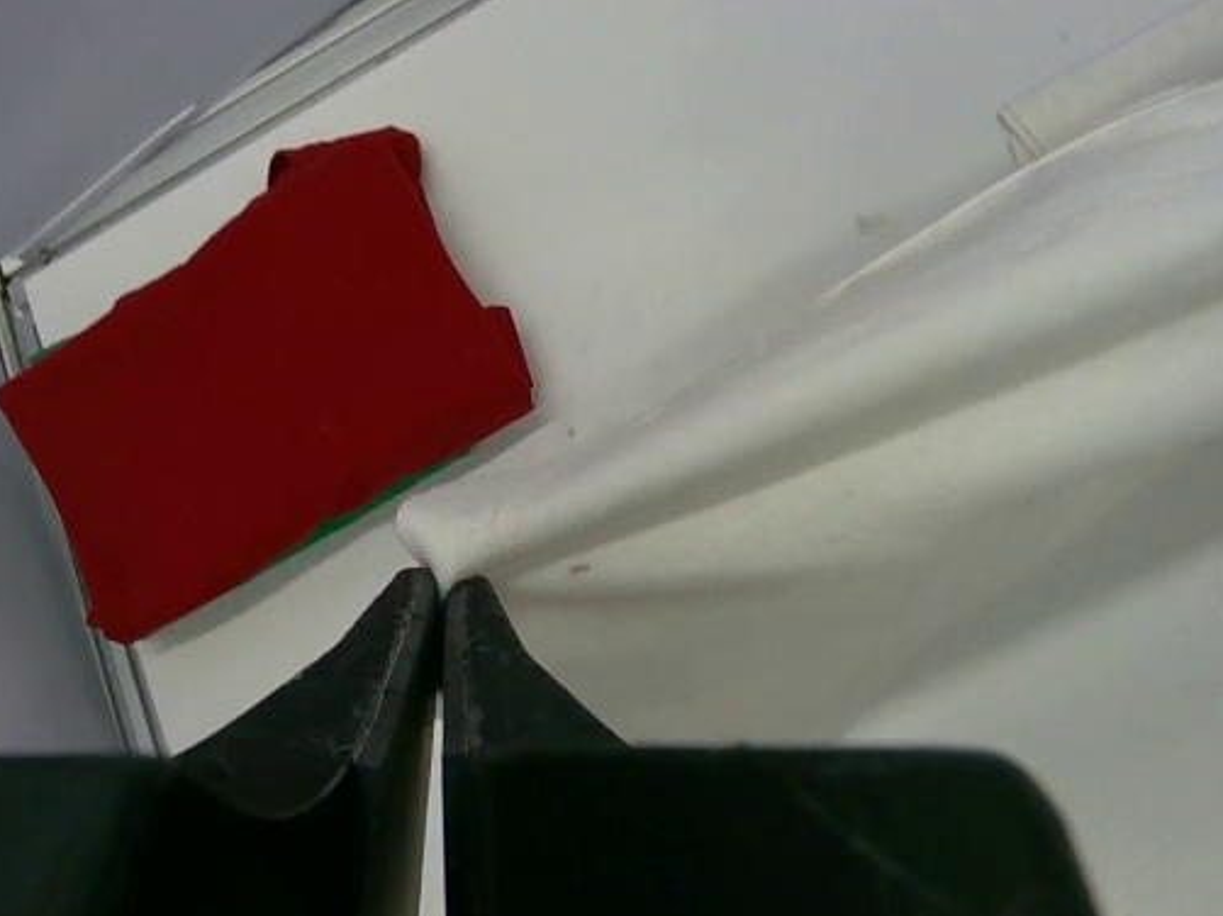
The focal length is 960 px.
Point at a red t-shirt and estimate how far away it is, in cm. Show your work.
Location: (259, 381)
Edges: (49, 492), (449, 258)
Apparent size = √((449 − 49)² + (492 − 258)²) = 463 px
Actual size ≈ 26.3 cm
Distance = focal length × actual size ÷ apparent size = 960 × 26.3 ÷ 463 = 54.5 cm
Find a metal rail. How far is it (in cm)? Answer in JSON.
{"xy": [320, 64], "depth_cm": 62.6}
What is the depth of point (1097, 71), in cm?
48.3
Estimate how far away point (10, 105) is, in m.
0.58
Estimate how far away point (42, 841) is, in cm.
3.3
